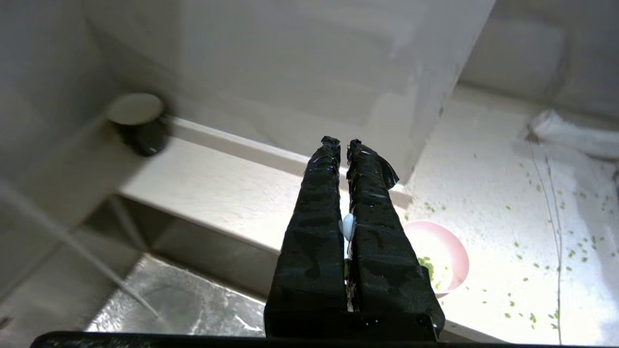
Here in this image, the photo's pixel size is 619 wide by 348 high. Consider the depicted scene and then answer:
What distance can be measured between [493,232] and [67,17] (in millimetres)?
812

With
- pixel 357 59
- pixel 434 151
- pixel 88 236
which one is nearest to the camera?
pixel 357 59

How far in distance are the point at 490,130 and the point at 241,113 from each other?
58.6 centimetres

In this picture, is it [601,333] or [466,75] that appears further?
[466,75]

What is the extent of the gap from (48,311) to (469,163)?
82.5 centimetres

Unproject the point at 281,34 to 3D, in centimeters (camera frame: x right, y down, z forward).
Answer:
(-4.0, -19.9, 43.1)

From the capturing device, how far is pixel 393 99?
44.5 cm

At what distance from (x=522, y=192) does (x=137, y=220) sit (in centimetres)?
76.6

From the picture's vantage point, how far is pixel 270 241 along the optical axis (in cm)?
51.8

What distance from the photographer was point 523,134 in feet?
2.448

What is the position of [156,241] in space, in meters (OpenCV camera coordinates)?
(-0.318, 0.129, 0.651)

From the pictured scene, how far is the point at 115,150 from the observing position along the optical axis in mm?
614

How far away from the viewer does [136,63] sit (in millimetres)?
563

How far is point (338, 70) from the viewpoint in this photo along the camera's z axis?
1.448 ft

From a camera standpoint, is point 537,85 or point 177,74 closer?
point 177,74

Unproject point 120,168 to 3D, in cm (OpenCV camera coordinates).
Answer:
(-35.7, -2.0, 58.8)

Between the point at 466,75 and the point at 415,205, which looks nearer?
the point at 415,205

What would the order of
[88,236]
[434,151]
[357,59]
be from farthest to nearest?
1. [434,151]
2. [88,236]
3. [357,59]

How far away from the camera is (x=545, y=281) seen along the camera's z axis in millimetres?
508

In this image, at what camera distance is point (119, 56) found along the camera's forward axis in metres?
0.569

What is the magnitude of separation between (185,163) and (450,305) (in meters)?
0.522

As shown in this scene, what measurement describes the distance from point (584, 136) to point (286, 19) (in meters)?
0.713

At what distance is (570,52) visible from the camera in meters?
0.687
